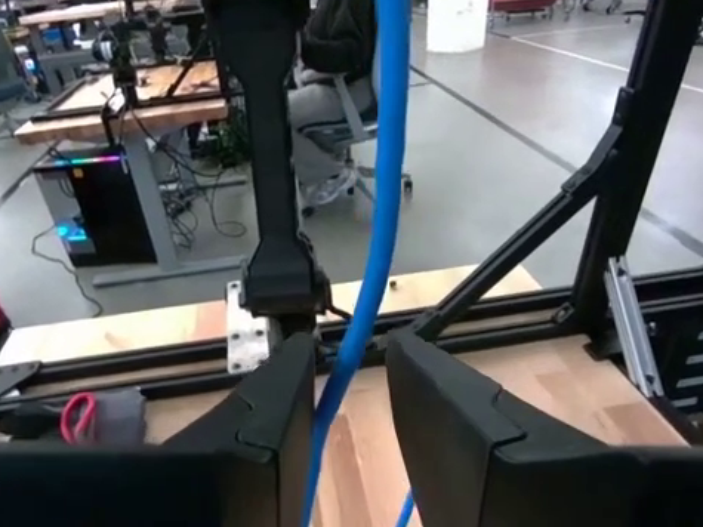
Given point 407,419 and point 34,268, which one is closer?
point 407,419

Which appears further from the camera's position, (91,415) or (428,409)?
(91,415)

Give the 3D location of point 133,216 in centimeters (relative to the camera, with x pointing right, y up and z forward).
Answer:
(-100.3, 21.5, 212.7)

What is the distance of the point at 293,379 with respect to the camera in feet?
0.254

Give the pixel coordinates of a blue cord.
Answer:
(384,175)

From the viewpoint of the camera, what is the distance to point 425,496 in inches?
3.32

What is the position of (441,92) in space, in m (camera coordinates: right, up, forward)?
(0.821, 1.577, 4.517)

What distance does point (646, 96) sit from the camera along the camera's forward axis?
1.552 feet

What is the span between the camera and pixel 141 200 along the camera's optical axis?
198.9 cm

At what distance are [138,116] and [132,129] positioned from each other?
0.055 m

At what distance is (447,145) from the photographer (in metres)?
3.369

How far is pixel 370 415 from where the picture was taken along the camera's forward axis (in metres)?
0.521

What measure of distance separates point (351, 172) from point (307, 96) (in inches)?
24.23

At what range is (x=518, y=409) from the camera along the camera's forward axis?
7.0 cm

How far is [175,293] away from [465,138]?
235.8 centimetres

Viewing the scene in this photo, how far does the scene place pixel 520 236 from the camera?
54.0 centimetres

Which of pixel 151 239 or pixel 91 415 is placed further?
pixel 151 239

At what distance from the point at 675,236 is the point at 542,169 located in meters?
0.875
